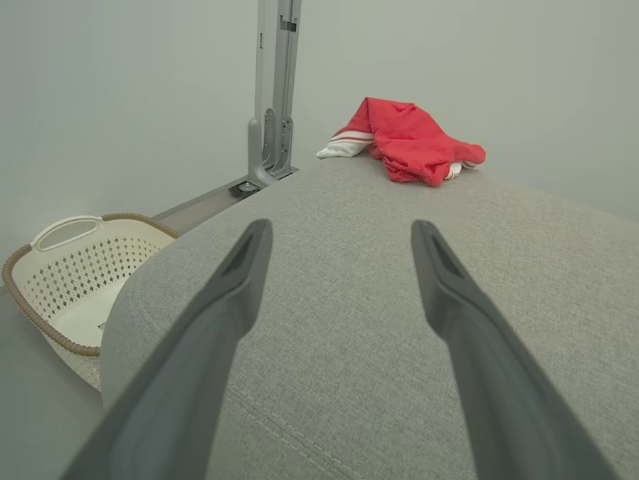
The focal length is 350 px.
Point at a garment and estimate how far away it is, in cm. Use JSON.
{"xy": [424, 157], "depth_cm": 45.1}
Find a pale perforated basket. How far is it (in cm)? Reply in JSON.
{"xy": [66, 274], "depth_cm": 61.8}
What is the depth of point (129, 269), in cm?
71.0
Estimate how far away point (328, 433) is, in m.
0.210
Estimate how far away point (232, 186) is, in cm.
99.2
